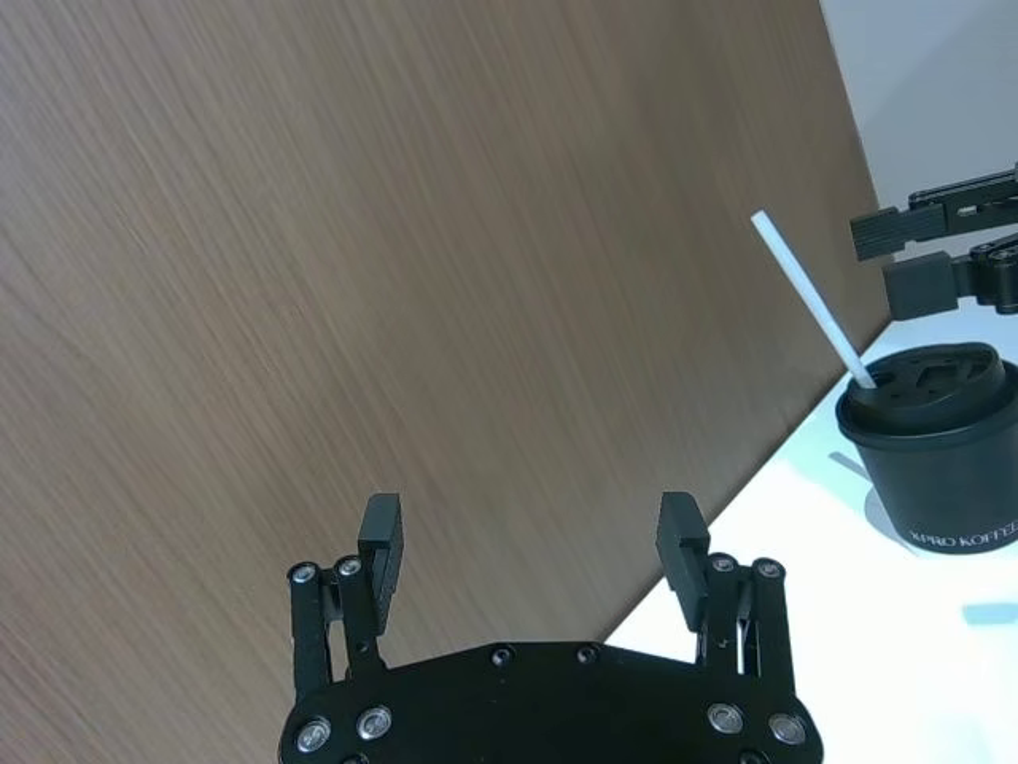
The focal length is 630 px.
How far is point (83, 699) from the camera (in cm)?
25.3
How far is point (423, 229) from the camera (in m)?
0.34
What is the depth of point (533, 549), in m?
0.39
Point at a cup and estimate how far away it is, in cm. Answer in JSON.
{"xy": [939, 432], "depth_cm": 30.4}
